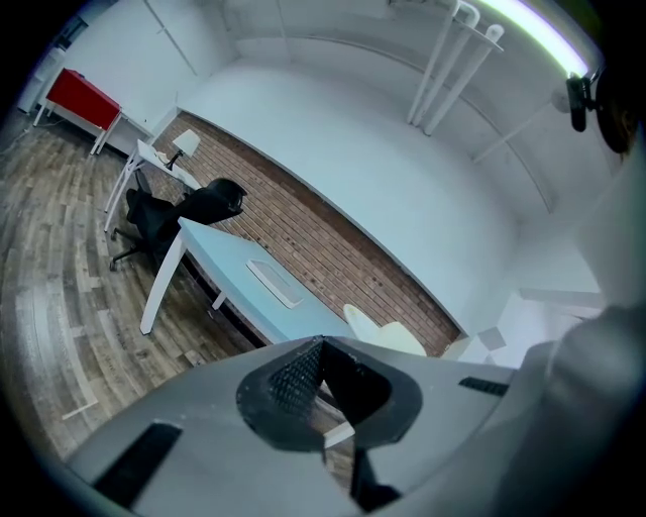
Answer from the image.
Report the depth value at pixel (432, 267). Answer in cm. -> The camera is 115 cm from pixel (432, 267).
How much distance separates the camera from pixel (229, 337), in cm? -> Its depth is about 114 cm.
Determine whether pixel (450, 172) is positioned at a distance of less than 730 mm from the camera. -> no
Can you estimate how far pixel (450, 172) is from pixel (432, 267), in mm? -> I get 1055 mm.
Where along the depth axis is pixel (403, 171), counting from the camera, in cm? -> About 120 cm from the camera.
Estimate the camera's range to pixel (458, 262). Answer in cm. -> Around 114 cm.
